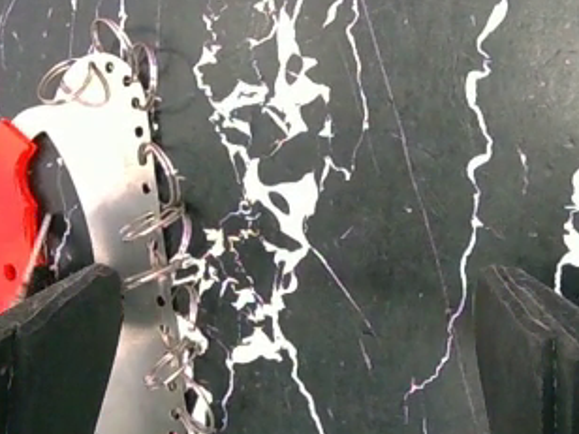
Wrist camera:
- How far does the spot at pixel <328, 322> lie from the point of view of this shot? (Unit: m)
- It's 0.235 m away.
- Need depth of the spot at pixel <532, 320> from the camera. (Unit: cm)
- The camera is 10.9 cm from the spot at pixel <532, 320>.
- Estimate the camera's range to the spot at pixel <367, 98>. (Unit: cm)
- Roughly 22.2 cm from the viewpoint.
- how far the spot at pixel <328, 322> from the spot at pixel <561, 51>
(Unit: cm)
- My estimate is 10.7 cm.
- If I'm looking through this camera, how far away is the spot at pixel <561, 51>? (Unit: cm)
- Depth: 19.3 cm.
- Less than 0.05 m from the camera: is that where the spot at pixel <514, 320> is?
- no
